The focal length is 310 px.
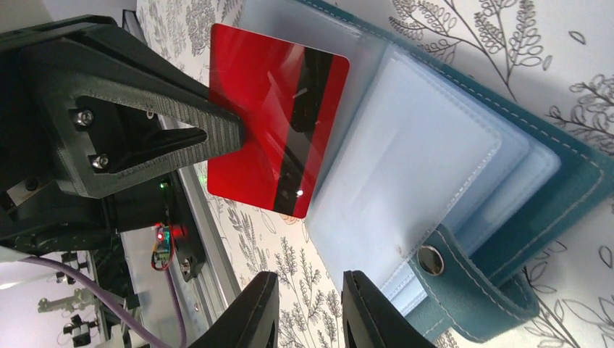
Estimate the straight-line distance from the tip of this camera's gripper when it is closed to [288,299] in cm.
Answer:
12.6

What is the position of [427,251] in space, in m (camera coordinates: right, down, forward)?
(0.038, 0.024, 0.098)

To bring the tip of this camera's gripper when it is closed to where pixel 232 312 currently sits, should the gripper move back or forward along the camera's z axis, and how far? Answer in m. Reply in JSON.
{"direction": "back", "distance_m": 0.029}

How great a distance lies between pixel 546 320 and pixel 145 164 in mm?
161

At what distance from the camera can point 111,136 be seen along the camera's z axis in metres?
0.14

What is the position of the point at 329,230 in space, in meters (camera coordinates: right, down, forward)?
(0.010, 0.026, 0.150)

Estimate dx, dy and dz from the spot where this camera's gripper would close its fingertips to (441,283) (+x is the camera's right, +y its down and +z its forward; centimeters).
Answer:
(3.9, -0.1, 0.1)

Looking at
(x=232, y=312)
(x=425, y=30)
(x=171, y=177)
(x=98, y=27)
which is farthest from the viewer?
(x=171, y=177)

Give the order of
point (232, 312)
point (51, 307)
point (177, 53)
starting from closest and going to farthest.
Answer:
point (232, 312)
point (177, 53)
point (51, 307)

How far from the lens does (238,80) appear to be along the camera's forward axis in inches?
4.95

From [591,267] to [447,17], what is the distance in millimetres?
88

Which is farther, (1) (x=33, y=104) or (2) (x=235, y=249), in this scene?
(2) (x=235, y=249)

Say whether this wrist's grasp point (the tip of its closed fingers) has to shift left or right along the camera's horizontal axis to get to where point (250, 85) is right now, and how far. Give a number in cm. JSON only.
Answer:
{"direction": "left", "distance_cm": 2.5}

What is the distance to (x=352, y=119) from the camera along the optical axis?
128 mm

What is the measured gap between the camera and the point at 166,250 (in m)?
0.36

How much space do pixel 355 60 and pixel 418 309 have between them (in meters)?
0.10

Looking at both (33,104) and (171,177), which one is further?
(171,177)

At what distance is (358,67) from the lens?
12.1 centimetres

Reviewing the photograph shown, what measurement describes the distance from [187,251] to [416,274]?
0.29m

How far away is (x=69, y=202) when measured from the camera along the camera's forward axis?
0.926 feet

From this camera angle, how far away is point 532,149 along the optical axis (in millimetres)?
81

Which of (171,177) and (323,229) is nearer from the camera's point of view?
(323,229)

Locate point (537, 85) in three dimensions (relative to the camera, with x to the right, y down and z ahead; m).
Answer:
(0.066, -0.026, 0.089)

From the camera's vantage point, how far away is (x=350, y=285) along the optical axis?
0.08 meters

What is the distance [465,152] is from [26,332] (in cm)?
389.0

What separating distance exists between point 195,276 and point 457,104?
339 mm

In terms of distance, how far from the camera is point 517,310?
8.5 centimetres
